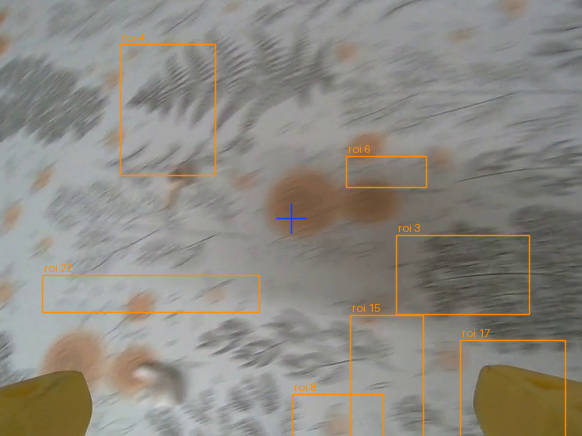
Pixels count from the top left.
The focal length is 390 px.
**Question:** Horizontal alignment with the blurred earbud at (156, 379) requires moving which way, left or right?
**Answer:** left

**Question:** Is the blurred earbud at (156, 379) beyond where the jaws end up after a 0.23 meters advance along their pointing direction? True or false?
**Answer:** False.

